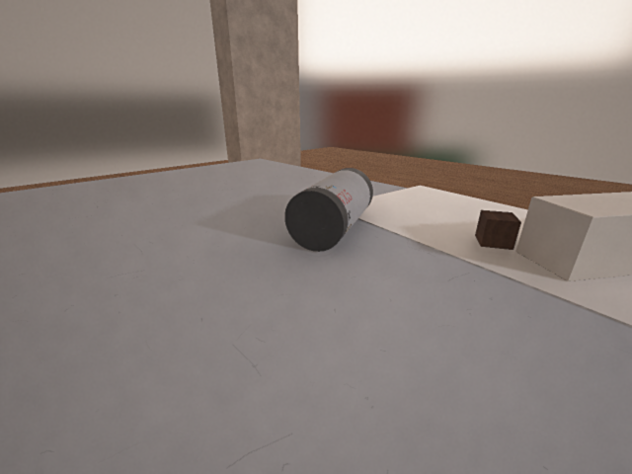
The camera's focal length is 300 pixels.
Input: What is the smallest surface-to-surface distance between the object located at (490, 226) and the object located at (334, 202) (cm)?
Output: 13 centimeters
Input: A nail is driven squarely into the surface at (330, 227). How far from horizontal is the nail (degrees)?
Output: 0°
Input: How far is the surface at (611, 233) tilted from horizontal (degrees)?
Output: 90°
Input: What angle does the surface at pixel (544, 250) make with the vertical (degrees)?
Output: 0°
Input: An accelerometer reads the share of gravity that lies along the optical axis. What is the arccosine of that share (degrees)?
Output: 66°
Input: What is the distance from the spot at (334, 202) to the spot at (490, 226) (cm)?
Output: 18 centimeters
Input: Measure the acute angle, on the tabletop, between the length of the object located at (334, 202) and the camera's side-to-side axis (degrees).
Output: 67°
